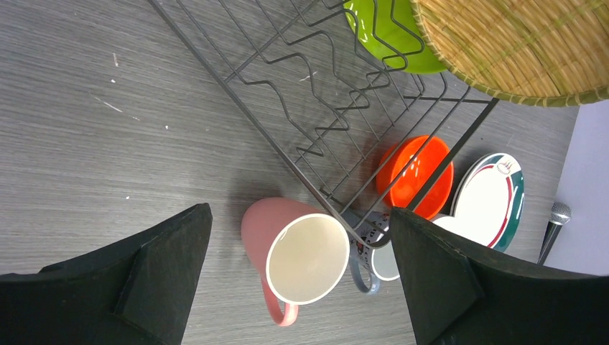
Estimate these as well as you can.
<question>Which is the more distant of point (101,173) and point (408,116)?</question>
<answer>point (408,116)</answer>
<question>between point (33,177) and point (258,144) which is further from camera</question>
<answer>point (258,144)</answer>
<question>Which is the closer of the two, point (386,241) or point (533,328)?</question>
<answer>Point (533,328) sits closer.</answer>
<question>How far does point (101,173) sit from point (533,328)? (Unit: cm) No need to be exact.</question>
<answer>31 cm</answer>
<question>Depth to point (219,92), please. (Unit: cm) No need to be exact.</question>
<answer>30 cm from the camera.</answer>
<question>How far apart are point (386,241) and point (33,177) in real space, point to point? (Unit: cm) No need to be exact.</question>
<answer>roughly 31 cm</answer>
